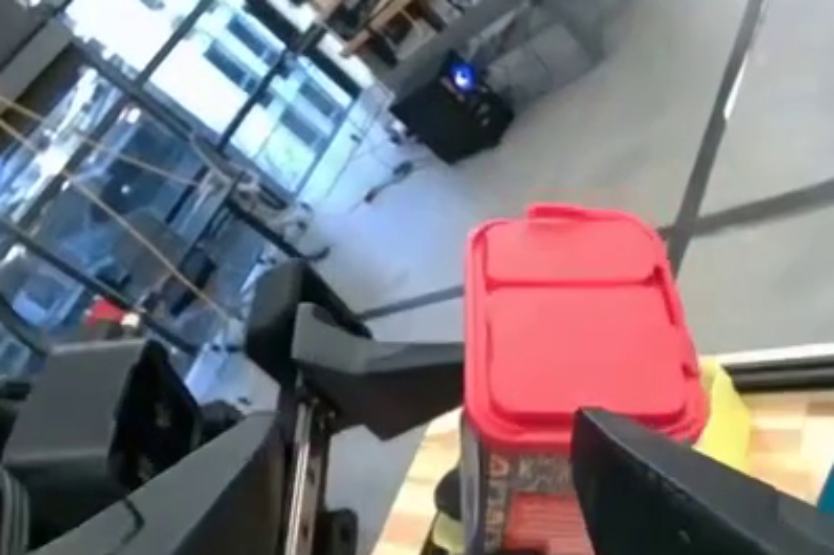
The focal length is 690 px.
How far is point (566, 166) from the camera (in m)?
2.865
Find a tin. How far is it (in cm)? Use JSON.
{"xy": [581, 346], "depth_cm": 14.3}
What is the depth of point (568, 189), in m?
2.746
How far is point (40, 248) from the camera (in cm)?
411.7
